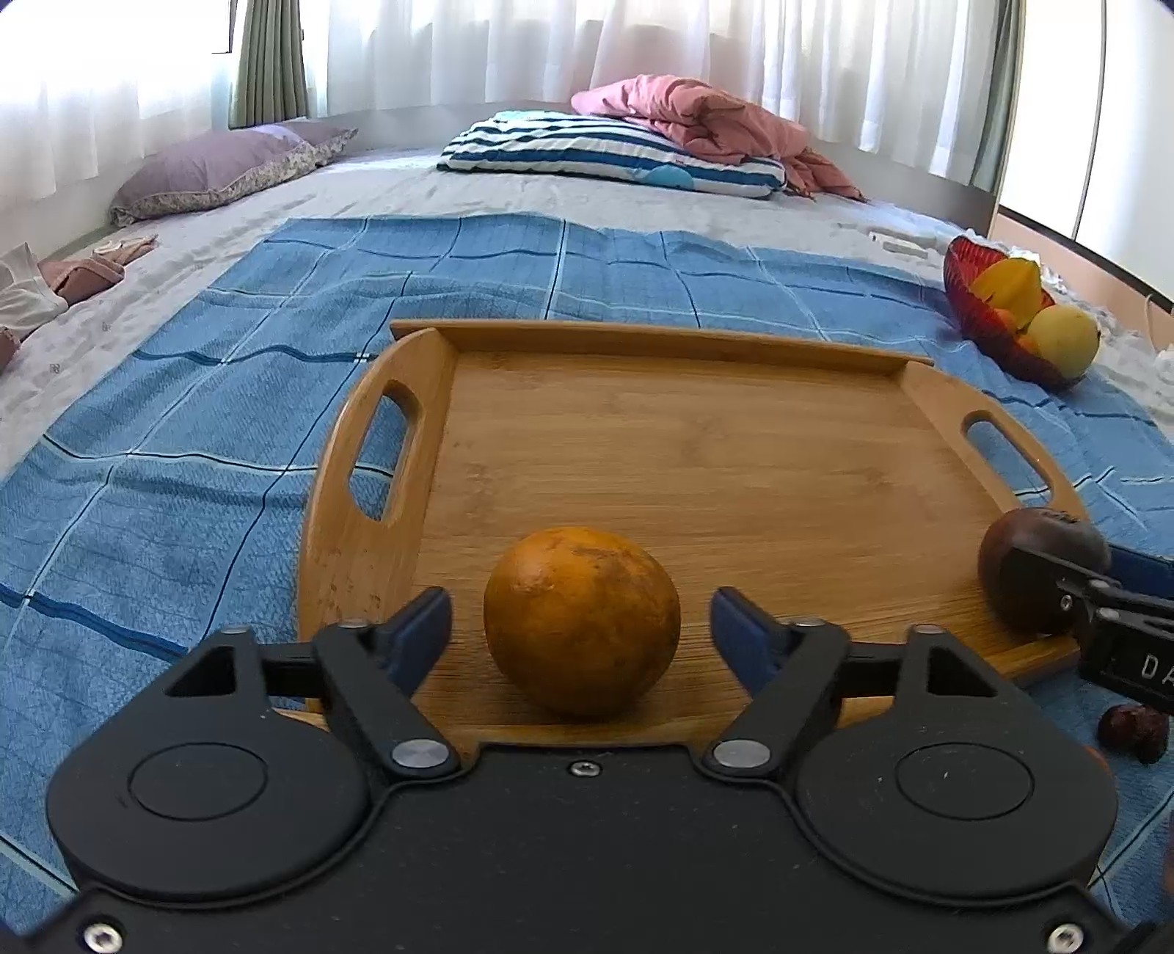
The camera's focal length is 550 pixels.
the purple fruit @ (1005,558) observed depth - 165 mm.
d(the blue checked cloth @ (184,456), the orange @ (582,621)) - 231 mm.
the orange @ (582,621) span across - 50 mm.
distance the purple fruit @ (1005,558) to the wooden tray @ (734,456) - 136 mm.
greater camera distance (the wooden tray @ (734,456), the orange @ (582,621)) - The wooden tray.
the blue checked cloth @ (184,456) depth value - 225 mm.
